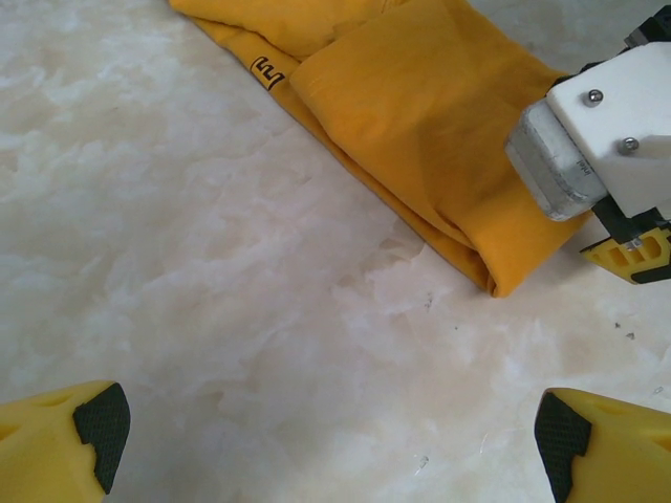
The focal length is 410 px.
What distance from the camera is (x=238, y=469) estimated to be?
7.69 inches

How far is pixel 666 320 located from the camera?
0.787 ft

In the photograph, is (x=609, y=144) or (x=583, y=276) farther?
(x=583, y=276)

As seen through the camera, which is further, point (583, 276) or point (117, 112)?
point (117, 112)

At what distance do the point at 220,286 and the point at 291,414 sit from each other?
81 mm

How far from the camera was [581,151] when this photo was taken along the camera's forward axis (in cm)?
13.6

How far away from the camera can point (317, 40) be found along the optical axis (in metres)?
0.311

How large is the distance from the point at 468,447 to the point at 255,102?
10.27 inches

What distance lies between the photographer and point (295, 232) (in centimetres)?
25.5

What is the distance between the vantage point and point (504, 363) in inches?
8.83

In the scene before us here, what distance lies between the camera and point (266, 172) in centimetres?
27.4

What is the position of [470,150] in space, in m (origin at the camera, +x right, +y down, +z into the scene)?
(0.088, -0.065, 0.254)

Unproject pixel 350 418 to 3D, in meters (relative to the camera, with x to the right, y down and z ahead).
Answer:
(0.011, 0.083, 0.208)

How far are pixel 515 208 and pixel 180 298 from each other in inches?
7.63

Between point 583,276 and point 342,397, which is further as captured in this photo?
point 583,276

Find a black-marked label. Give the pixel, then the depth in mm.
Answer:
(268,71), 305 mm

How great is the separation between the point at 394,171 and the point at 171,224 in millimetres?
141

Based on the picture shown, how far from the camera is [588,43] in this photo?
0.351 metres
